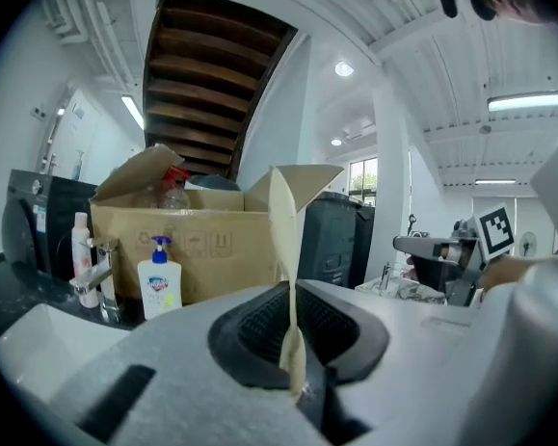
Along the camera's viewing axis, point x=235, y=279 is 15 inches out.
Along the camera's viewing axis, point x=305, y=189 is 18 inches out.
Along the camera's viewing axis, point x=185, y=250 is 12 inches out.
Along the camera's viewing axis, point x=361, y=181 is 238 inches out.
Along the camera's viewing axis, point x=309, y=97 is 27 inches out.
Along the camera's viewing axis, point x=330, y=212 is 37 inches out.
